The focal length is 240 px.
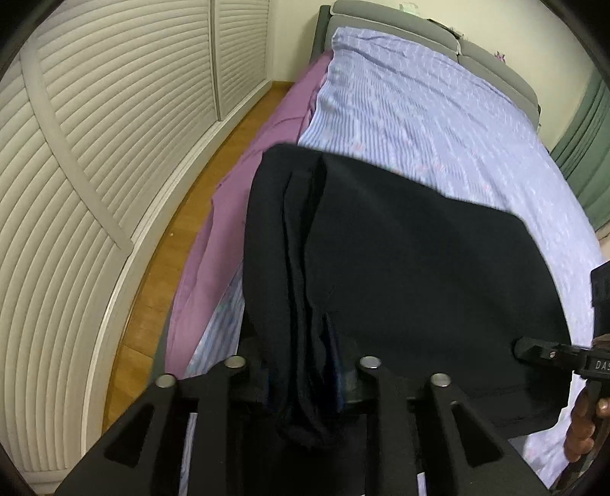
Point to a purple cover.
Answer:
(228,198)

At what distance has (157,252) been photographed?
2.644 feet

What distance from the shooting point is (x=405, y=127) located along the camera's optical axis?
0.375m

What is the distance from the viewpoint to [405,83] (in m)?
0.589

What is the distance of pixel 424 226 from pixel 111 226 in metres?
0.797

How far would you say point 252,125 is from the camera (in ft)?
4.443

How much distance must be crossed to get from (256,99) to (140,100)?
46.80 inches

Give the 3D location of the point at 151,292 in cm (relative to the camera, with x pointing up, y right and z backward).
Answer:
(-12.7, -56.4, -72.2)

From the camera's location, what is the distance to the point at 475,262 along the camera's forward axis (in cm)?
19.5

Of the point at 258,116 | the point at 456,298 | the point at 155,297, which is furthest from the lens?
the point at 258,116

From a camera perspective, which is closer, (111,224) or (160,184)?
(111,224)

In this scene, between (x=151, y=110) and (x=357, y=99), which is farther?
(x=151, y=110)

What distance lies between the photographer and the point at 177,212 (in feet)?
3.006

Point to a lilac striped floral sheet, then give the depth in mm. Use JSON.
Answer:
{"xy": [438, 126], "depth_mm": 419}

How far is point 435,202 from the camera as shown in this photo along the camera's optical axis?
0.213 m

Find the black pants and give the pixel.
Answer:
(400,267)

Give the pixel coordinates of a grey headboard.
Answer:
(419, 27)

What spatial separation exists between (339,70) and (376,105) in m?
0.295

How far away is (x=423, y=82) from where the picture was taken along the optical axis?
2.089 feet

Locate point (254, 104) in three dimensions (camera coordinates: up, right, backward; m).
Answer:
(1.169, -0.386, -1.477)

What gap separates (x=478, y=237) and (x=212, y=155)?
1264 mm
